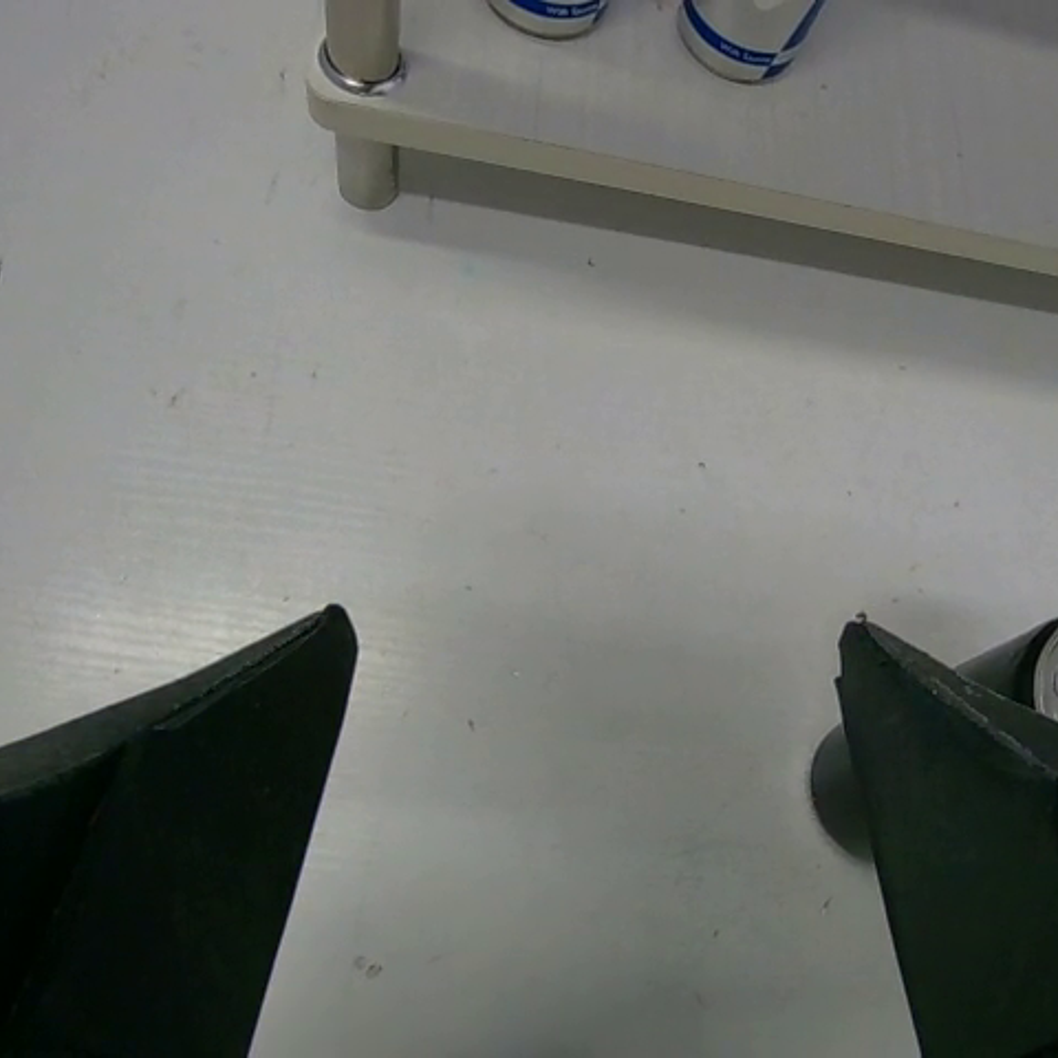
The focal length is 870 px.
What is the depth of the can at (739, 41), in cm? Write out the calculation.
Physical size ≈ 4.8 cm
Endpoints: (684, 41), (803, 41)
Size in pixels = 803 − 684 = 119 px
Depth = focal length × physical size ÷ size in pixels = 870 × 4.8 ÷ 119 = 35.1 cm
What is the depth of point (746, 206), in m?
0.348
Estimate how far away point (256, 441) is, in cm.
32.2
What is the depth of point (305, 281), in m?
0.347
